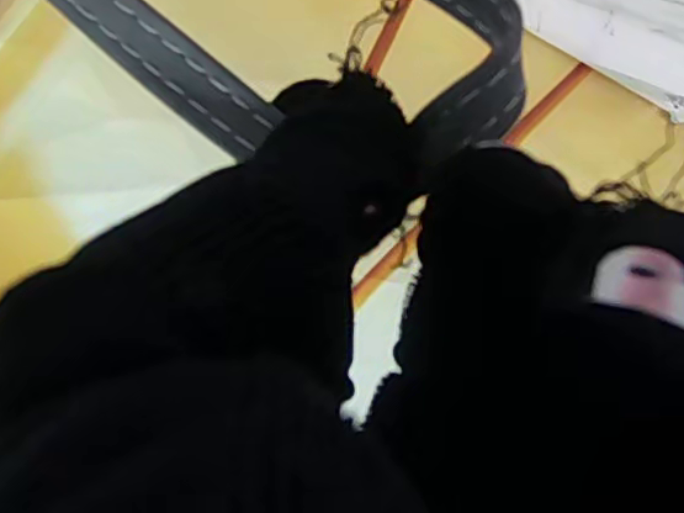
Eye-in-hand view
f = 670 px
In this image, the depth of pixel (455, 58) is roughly 51.3 cm.
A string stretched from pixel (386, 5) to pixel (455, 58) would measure 7.1 cm.
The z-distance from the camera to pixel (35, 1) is 54.2 cm.
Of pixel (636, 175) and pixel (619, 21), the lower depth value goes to pixel (619, 21).
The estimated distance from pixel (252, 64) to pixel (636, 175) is 30.7 cm.
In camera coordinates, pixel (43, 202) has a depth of 52.0 cm.
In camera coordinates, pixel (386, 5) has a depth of 52.1 cm.
